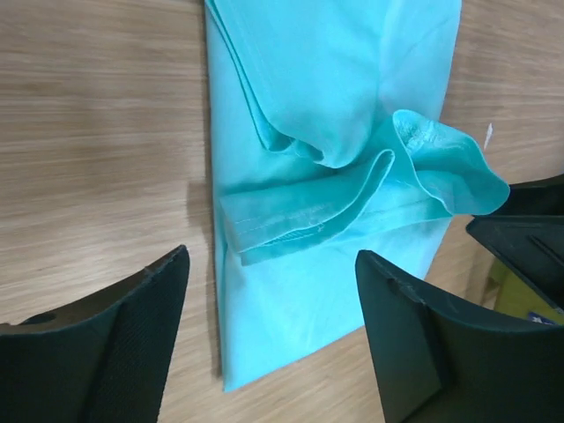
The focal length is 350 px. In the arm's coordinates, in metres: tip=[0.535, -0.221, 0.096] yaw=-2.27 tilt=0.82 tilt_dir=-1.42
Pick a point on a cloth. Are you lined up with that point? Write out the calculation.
Cloth: at (337, 163)
Going straight down, the gripper lands at: (203, 213)
Offset right in the picture ≈ 0.078 m
Offset up in the picture ≈ 0.028 m
Picture right, in the arm's axes = (cos(yaw), sin(yaw)) = (cos(-2.27), sin(-2.27)) = (-0.644, -0.765)
Picture up, in the arm's axes = (-sin(yaw), cos(yaw)) = (0.765, -0.644)
Move = offset right × picture right + offset up × picture up = 0.078 × (-0.644, -0.765) + 0.028 × (0.765, -0.644) = (-0.029, -0.078) m
New position = tip + move = (0.535, -0.221) + (-0.029, -0.078) = (0.506, -0.299) m
Distance to move = √((-0.029)² + (-0.078)²) = 0.083 m
Lined up (within 0.02 m)? 0.083 ≥ 0.02, so no
